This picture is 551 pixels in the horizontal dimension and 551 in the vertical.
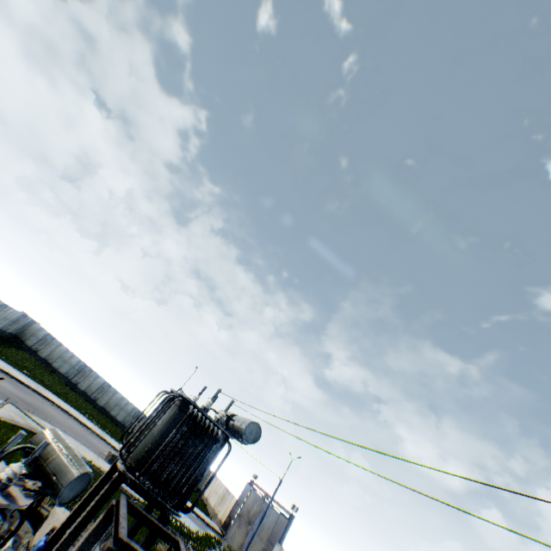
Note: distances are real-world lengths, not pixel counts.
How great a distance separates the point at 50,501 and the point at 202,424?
1072 centimetres

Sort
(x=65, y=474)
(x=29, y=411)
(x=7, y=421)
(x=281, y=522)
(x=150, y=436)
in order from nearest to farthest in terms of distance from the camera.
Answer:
(x=65, y=474) → (x=150, y=436) → (x=7, y=421) → (x=29, y=411) → (x=281, y=522)

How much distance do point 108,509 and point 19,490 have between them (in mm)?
2304

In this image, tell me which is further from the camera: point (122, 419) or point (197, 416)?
point (122, 419)

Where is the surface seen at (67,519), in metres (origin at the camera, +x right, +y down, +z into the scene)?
(-7.51, 8.82, 9.95)

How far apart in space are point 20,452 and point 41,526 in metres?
5.18

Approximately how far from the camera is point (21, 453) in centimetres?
1442

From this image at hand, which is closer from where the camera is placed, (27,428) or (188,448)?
(188,448)

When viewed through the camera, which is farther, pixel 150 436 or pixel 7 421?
pixel 7 421

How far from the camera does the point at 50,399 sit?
27.7 meters

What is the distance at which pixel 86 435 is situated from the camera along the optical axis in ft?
89.0

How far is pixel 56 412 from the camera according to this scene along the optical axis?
26.1m

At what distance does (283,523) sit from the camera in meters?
27.6

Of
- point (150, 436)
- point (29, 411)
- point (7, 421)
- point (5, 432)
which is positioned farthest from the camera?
point (29, 411)

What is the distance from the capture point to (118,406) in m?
42.7

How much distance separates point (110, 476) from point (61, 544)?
8.45 ft

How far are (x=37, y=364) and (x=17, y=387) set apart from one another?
1543cm

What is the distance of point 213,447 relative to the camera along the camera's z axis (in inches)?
386

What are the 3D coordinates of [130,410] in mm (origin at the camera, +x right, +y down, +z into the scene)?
(-22757, 21137, 43219)

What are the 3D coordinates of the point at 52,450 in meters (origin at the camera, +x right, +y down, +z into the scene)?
(-5.52, 4.33, 6.80)

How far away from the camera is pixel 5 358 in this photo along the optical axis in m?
28.5

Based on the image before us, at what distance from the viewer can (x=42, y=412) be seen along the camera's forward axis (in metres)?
23.3

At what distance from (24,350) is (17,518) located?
3779 centimetres
